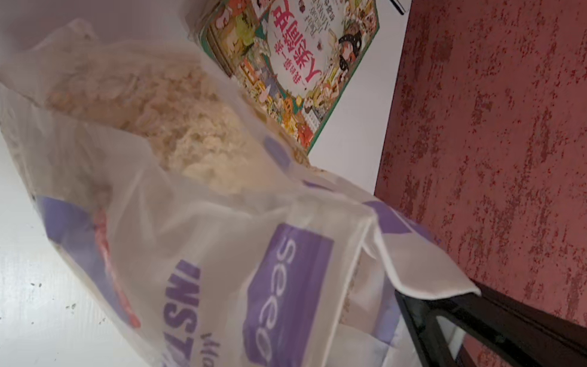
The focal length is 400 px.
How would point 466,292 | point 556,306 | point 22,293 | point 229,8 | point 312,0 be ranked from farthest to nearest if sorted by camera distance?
1. point 556,306
2. point 312,0
3. point 229,8
4. point 22,293
5. point 466,292

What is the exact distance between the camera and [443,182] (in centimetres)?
61.4

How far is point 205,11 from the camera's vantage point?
31.7cm

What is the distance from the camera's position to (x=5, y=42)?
230 mm

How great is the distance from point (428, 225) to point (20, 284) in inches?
21.05

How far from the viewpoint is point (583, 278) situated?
50.1 centimetres

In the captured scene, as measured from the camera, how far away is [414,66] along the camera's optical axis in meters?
0.648

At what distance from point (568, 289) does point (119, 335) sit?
53.4 cm

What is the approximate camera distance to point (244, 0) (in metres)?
0.332

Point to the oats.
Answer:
(159, 108)

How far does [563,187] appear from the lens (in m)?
0.519

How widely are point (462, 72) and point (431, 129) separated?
86 mm

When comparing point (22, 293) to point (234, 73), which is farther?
point (234, 73)

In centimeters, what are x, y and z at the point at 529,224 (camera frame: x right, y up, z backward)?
(32.2, -5.5, -54.1)

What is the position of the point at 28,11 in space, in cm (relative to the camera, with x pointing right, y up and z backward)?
(-14.8, 8.9, -23.6)

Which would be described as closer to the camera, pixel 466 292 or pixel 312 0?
pixel 466 292

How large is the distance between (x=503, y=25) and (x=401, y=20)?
0.142 meters

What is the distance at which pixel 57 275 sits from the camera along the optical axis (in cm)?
27.1
